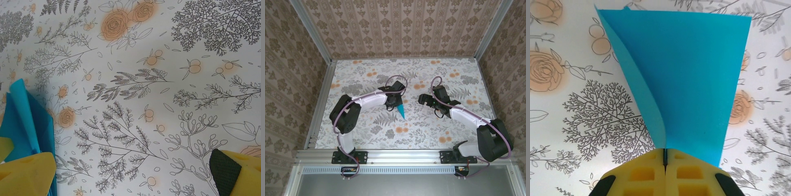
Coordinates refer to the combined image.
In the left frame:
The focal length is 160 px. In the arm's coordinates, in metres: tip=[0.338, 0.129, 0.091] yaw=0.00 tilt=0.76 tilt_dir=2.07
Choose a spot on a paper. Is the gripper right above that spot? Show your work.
Paper: at (28, 123)
Where the gripper would land: (164, 146)
Error right in the image: about -0.173 m
Error up in the image: about 0.028 m
Image right, in the arm's axes = (cos(yaw), sin(yaw)) = (cos(0.00), sin(0.00)) = (1.000, 0.000)
Image up, in the arm's axes = (-sin(yaw), cos(yaw)) = (0.000, 1.000)
Move = error right * image right + error up * image up = -0.173 * (1.000, 0.000) + 0.028 * (0.000, 1.000) = (-0.173, 0.028) m
New position = tip + move = (0.338, 0.129) + (-0.173, 0.028) = (0.165, 0.157) m
Distance to move = sqrt((-0.173)^2 + 0.028^2) = 0.175 m
Lined up (within 0.02 m)? 0.175 >= 0.02, so no
